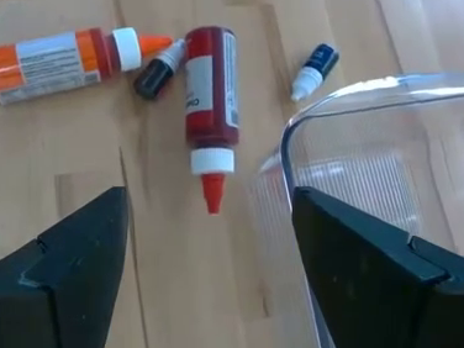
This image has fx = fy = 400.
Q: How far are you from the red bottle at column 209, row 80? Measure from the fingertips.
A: Approximately 15.3 cm
